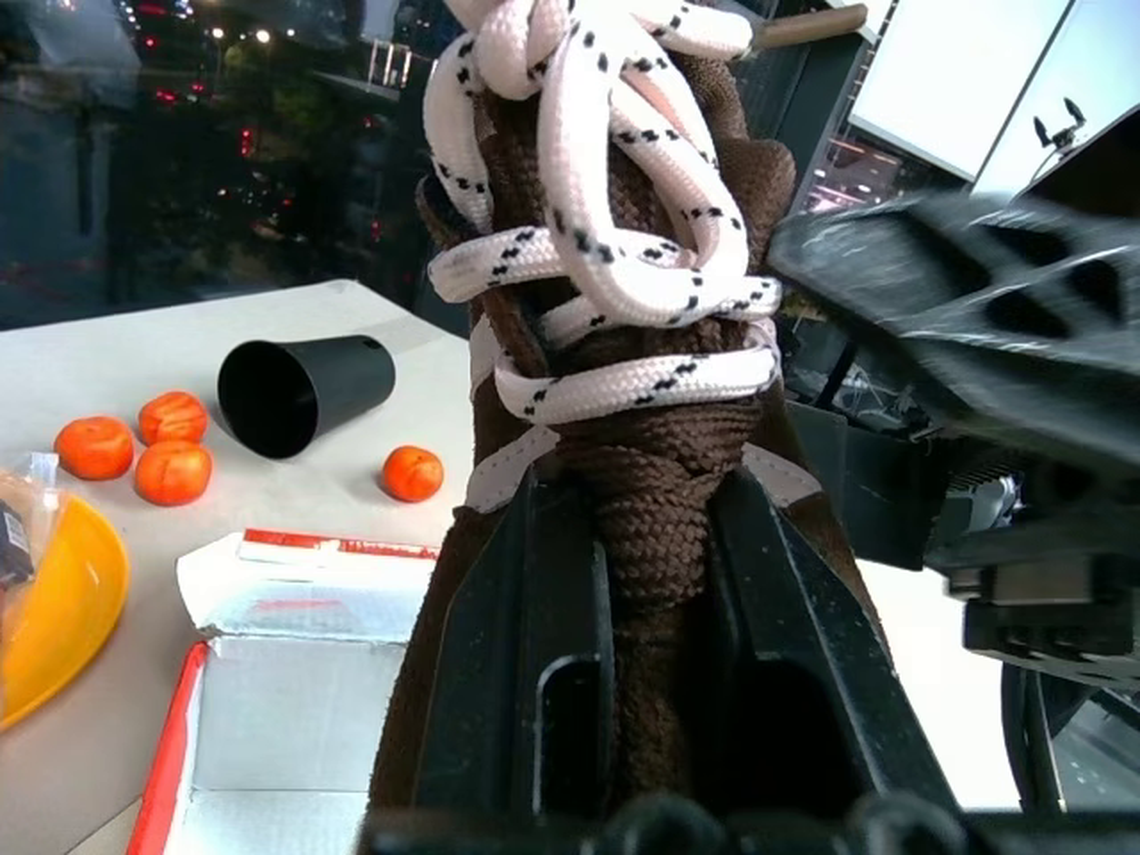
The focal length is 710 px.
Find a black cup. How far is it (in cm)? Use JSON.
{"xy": [282, 414], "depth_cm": 51.9}
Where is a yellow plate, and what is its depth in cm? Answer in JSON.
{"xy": [61, 622], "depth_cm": 31.6}
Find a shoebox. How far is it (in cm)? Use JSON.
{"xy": [275, 720], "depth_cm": 26.0}
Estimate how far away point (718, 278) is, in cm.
7.0
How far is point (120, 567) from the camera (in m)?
0.357
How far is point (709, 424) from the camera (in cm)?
7.4
